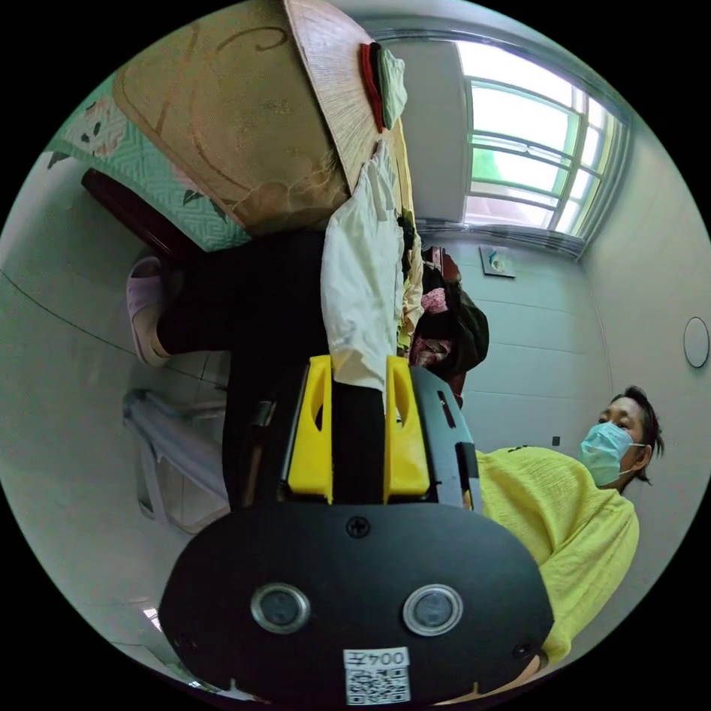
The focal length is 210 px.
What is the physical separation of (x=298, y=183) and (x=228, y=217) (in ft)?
0.360

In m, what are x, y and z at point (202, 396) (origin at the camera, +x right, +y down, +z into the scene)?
(-0.497, 0.128, 0.574)

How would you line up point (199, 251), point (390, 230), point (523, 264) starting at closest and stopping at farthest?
point (199, 251) → point (390, 230) → point (523, 264)

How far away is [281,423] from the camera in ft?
0.257

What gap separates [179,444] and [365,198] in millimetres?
557

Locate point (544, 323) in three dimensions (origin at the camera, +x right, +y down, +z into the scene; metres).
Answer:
(2.191, -0.394, 1.858)

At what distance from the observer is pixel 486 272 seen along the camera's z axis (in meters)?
2.236

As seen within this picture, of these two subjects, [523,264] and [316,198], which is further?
[523,264]

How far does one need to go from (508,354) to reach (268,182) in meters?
2.465

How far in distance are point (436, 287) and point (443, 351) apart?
0.396 meters

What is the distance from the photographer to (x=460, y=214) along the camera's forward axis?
214.6 cm

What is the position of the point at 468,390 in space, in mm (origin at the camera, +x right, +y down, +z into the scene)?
(1155, 344, 1960)

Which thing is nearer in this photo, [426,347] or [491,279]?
[426,347]

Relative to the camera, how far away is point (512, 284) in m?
2.103

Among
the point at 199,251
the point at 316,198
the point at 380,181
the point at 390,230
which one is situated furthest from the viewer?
the point at 390,230

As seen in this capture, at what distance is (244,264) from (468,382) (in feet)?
7.249

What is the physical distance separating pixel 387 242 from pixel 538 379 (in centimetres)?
228.2

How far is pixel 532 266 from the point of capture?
205.8 centimetres

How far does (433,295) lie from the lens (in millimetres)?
1078

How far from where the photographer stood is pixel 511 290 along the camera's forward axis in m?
2.088

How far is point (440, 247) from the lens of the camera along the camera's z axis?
2411 mm

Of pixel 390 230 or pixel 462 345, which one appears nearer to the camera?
pixel 390 230

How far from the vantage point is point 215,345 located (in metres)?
0.304
